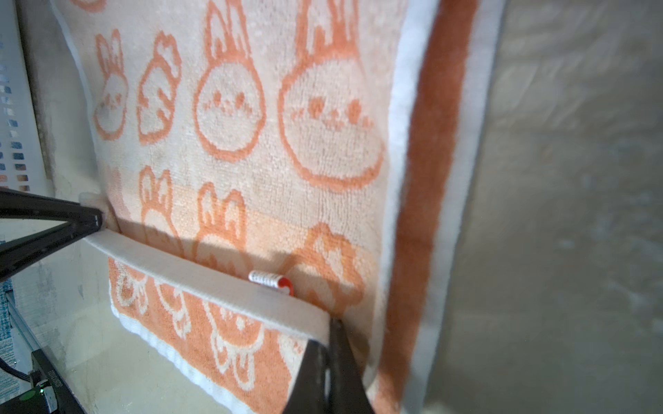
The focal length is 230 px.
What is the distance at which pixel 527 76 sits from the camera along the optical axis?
2.50 inches

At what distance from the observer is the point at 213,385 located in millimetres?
155

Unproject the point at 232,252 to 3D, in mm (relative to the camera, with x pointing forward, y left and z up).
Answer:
(125, 51, -24)

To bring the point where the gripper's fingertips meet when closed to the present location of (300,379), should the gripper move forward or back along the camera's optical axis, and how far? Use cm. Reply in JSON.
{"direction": "back", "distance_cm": 2.9}

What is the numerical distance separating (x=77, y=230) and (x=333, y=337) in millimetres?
199

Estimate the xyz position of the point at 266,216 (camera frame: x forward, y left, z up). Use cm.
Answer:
(11.0, 2.9, -0.6)

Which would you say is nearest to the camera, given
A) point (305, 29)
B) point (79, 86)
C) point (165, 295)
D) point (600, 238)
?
point (600, 238)

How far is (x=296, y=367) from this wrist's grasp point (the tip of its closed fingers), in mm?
39

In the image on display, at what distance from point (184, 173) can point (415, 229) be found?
127 millimetres

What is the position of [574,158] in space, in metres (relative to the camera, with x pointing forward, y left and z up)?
(0.061, -0.065, 0.011)

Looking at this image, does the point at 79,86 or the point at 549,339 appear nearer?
the point at 549,339

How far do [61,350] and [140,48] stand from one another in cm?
44.0

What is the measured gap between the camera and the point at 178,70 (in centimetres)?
12.4

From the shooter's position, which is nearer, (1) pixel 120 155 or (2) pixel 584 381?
(2) pixel 584 381

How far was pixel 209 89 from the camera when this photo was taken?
11.5cm

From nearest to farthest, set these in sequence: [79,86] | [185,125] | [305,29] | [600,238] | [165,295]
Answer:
[600,238], [305,29], [185,125], [165,295], [79,86]

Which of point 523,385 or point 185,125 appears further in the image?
point 185,125

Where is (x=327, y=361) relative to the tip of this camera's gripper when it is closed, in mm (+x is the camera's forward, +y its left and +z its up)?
(-19, -1, 3)

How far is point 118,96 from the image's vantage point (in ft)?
0.525

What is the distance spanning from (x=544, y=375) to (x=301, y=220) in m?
0.093

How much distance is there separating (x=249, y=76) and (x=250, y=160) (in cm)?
3.4

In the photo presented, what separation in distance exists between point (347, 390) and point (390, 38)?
0.095 meters

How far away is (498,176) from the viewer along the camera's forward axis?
6.9cm

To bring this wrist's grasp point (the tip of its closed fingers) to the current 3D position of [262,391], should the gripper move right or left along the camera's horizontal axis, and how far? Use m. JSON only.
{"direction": "left", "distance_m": 0.036}

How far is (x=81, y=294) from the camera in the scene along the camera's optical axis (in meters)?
0.265

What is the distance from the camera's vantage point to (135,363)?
21.6 centimetres

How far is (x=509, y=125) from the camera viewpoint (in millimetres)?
66
